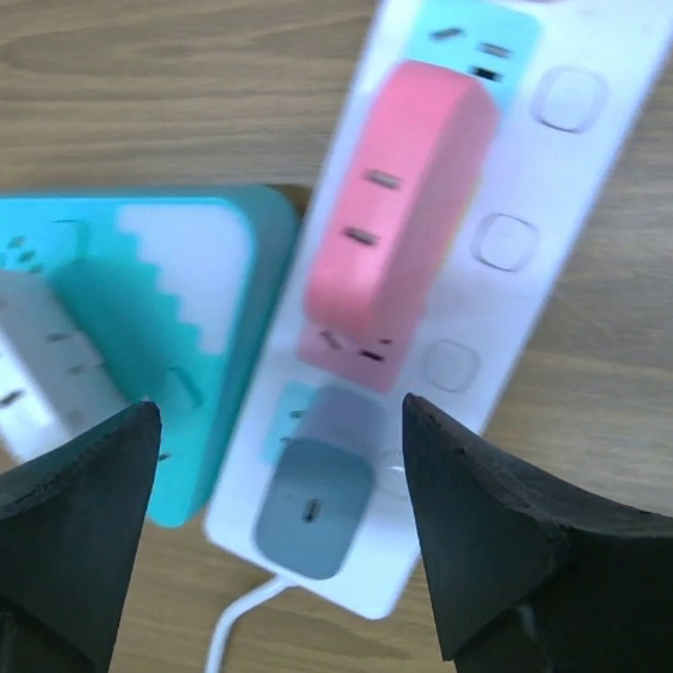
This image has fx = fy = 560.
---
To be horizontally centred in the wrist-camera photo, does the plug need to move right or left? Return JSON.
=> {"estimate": "right"}
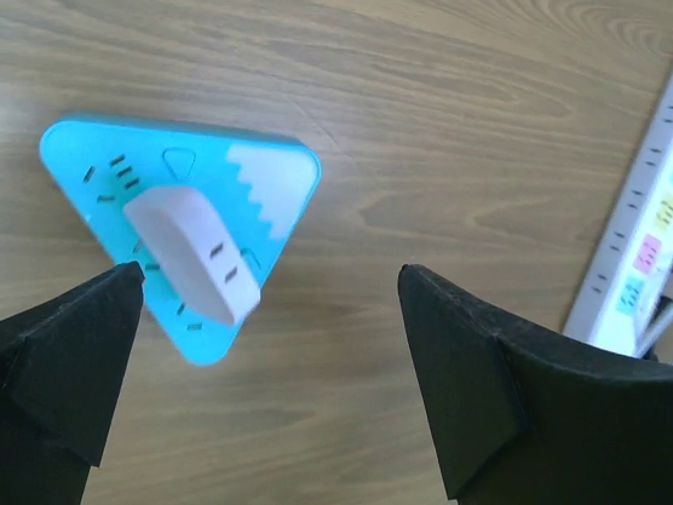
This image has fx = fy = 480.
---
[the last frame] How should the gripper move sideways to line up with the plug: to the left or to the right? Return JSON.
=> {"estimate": "left"}
